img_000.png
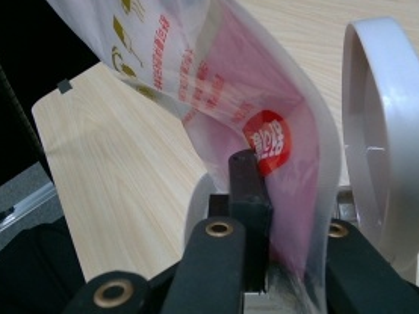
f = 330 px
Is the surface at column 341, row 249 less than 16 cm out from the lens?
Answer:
yes
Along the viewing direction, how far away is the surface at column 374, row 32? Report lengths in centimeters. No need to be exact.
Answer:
9 cm
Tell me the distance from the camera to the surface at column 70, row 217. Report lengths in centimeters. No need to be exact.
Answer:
36 cm
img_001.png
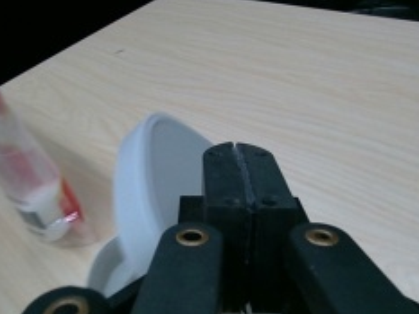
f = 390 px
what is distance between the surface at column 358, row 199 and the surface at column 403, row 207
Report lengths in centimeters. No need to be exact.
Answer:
3 cm
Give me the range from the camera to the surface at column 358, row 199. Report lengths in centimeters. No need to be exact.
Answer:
30 cm
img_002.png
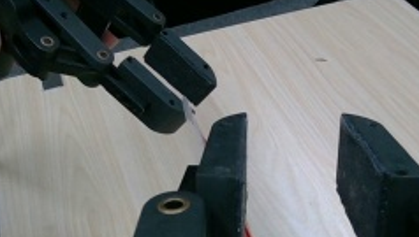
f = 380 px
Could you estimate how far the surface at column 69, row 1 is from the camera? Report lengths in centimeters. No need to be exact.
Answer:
22 cm
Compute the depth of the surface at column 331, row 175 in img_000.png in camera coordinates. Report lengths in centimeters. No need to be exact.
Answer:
6 cm
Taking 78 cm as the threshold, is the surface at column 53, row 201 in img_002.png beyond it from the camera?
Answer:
no
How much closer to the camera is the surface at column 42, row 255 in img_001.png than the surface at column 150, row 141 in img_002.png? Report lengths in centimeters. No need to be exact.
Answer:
8 cm
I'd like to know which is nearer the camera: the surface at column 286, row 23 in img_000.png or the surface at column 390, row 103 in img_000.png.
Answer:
the surface at column 390, row 103 in img_000.png
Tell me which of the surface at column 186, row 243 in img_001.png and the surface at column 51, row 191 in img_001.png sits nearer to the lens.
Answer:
the surface at column 186, row 243 in img_001.png
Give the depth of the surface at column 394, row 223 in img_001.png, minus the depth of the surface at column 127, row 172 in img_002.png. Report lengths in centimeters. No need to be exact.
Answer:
-9 cm
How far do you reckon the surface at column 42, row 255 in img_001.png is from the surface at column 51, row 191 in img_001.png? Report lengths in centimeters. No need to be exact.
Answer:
7 cm
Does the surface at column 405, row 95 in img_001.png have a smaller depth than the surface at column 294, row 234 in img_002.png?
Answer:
no
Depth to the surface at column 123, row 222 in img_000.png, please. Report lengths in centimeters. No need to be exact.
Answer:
33 cm
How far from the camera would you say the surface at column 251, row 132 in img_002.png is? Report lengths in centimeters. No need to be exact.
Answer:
40 cm
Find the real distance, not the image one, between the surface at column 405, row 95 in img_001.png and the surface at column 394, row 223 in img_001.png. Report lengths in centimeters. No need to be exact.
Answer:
16 cm
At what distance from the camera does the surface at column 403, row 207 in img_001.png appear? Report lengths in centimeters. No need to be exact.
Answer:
29 cm
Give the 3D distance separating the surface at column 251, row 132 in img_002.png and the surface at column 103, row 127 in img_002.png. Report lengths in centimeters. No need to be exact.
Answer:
15 cm
